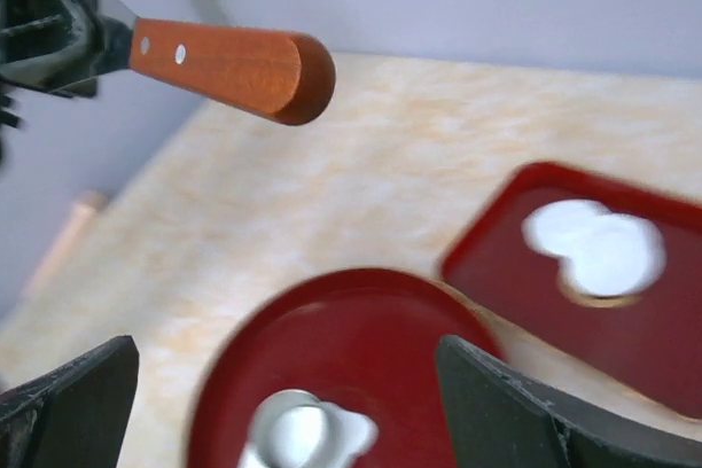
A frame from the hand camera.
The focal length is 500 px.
If the round red plate at (338, 341) were picked up and set down at the neat round white wrapper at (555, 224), it would have traveled across the image to the right.
Vertical direction in the photo, the neat round white wrapper to the round red plate at (338, 341): down.
